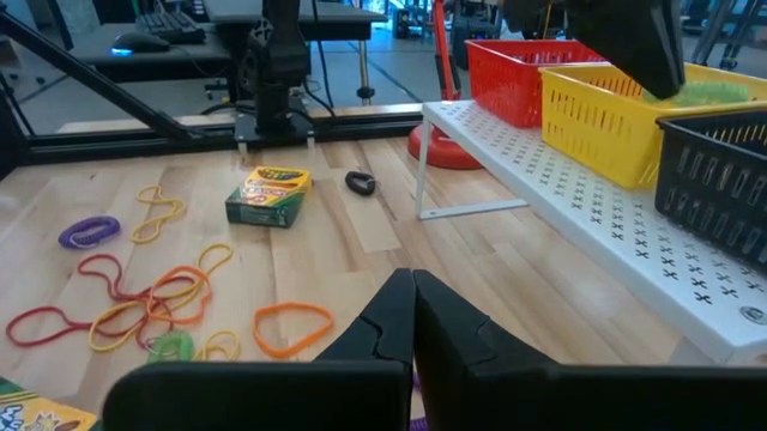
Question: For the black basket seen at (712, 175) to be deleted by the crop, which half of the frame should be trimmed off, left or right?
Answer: Right

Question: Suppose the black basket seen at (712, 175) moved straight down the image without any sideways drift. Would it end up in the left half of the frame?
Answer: No

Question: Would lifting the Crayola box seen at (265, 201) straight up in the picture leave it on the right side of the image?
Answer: No

